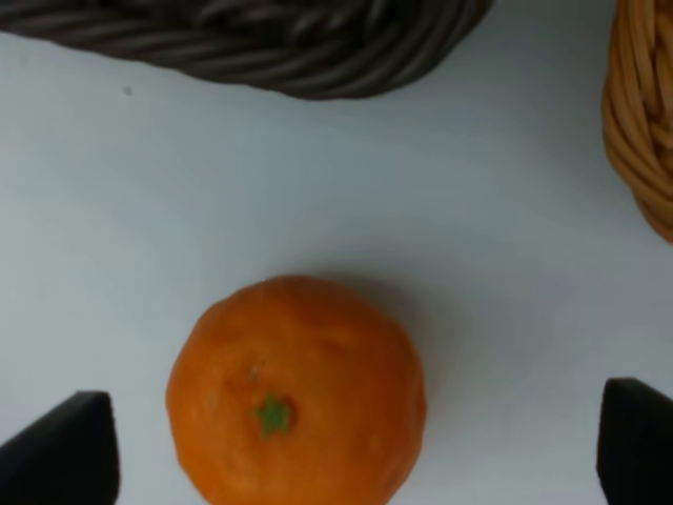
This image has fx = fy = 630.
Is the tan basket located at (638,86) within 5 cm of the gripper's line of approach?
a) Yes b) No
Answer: b) No
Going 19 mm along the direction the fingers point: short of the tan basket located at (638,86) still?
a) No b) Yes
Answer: b) Yes
